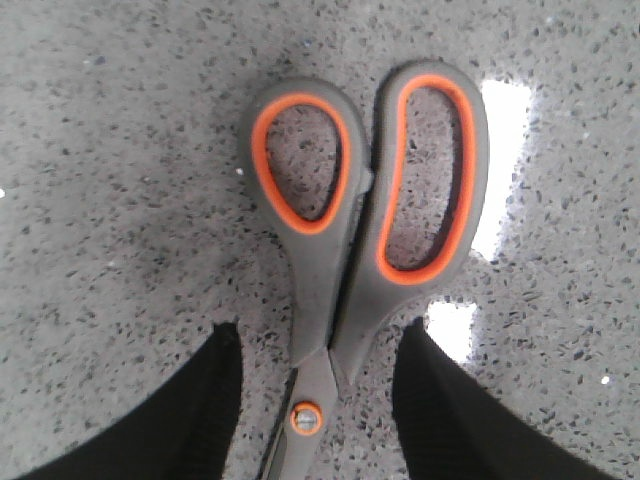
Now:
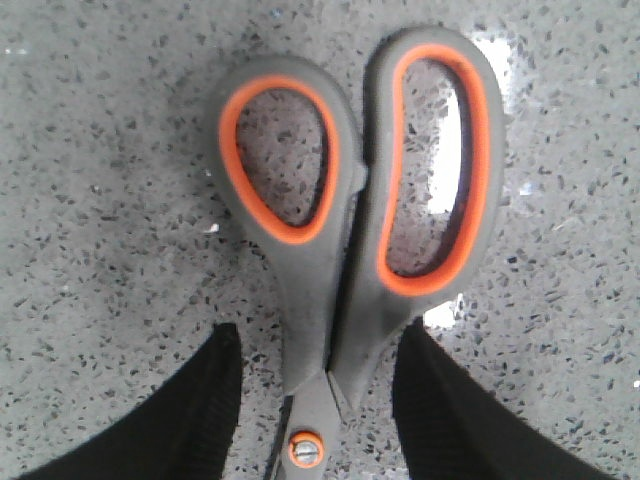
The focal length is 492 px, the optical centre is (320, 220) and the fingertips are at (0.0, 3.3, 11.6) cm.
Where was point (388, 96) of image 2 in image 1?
[393, 115]
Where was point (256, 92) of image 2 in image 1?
[285, 106]
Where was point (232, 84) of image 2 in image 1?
[266, 99]
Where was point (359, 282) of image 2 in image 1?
[360, 271]
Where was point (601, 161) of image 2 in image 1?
[574, 180]
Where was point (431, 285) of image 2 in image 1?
[422, 278]
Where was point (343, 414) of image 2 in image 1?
[341, 391]
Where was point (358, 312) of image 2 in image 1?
[357, 297]
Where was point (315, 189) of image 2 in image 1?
[328, 190]
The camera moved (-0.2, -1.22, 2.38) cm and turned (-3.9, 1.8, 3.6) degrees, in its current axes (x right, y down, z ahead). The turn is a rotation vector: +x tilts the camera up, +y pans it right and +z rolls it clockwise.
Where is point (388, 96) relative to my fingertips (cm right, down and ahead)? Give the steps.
In image 1: (393, 115)
Lens distortion: small
With the camera's turn undone = (393, 115) rotated by (3.9, -1.8, -3.6) degrees = (371, 76)
Parallax in y = 76 - 96 = -20 px
Pixels from centre = 76 - 220 = -144 px
Depth = (focal length × move down - pixels from centre × move ahead) / parallax = (492 × (-1.22) - (-144) × 2.38) / (-20) = (-600.24 - (-342.72)) / (-20) = -257.52 / (-20) = 12.9 cm
Right of the camera = (x - centre x) × depth / focal length = (388 - 320) × 12.9 / 492 = 1.8 cm
Down from the camera = (y - centre y) × depth / focal length = (96 - 220) × 12.9 / 492 = -3.3 cm
From the fingertips = (right, down, depth) - fingertips = (1.8, -3.3, 12.9) - (0.0, 3.3, 11.6) = (1.8, -6.6, 1.3) cm
Would closing now pinch that exact spot? no
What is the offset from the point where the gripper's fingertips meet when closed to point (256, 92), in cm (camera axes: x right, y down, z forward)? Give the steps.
In image 1: (285, 106)
Lens distortion: small
With the camera's turn undone = (285, 106) rotated by (3.9, -1.8, -3.6) degrees = (260, 73)
Parallax in y = 73 - 92 = -19 px
Pixels from centre = 73 - 220 = -147 px
Depth = (focal length × move down - pixels from centre × move ahead) / parallax = (492 × (-1.22) - (-147) × 2.38) / (-19) = (-600.24 - (-349.86)) / (-19) = -250.38 / (-19) = 13.2 cm
Right of the camera = (x - centre x) × depth / focal length = (256 - 320) × 13.2 / 492 = -1.7 cm
Down from the camera = (y - centre y) × depth / focal length = (92 - 220) × 13.2 / 492 = -3.4 cm
From the fingertips = (right, down, depth) - fingertips = (-1.7, -3.4, 13.2) - (0.0, 3.3, 11.6) = (-1.7, -6.7, 1.6) cm
Would closing now pinch that exact spot? no
